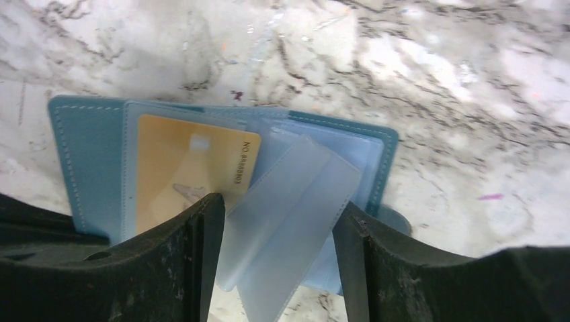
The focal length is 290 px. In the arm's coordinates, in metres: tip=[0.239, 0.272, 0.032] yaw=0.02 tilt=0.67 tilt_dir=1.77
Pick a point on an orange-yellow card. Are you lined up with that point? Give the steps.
Orange-yellow card: at (188, 168)
Going straight down, the gripper lands at: (276, 199)
Error right in the image ≈ -0.040 m
Error up in the image ≈ 0.019 m
Image right, in the arm's axes = (cos(yaw), sin(yaw)) = (cos(0.02), sin(0.02)) = (1.000, 0.020)
Image up, in the arm's axes = (-sin(yaw), cos(yaw)) = (-0.020, 1.000)
Move = error right × image right + error up × image up = -0.040 × (1.000, 0.020) + 0.019 × (-0.020, 1.000) = (-0.040, 0.018) m
Target = tip + move = (0.239, 0.272) + (-0.040, 0.018) = (0.199, 0.290) m
Length of the move = √((-0.040)² + 0.018²) = 0.044 m
Lined up (within 0.02 m)? 0.044 ≥ 0.02, so no
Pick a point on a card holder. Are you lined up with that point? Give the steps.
Card holder: at (87, 161)
Going straight down, the gripper lands at: (276, 199)
Error right in the image ≈ -0.078 m
Error up in the image ≈ 0.025 m
Image right, in the arm's axes = (cos(yaw), sin(yaw)) = (cos(0.02), sin(0.02)) = (1.000, 0.020)
Image up, in the arm's axes = (-sin(yaw), cos(yaw)) = (-0.020, 1.000)
Move = error right × image right + error up × image up = -0.078 × (1.000, 0.020) + 0.025 × (-0.020, 1.000) = (-0.079, 0.023) m
Target = tip + move = (0.239, 0.272) + (-0.079, 0.023) = (0.160, 0.295) m
Length of the move = √((-0.079)² + 0.023²) = 0.082 m
Lined up (within 0.02 m)? 0.082 ≥ 0.02, so no
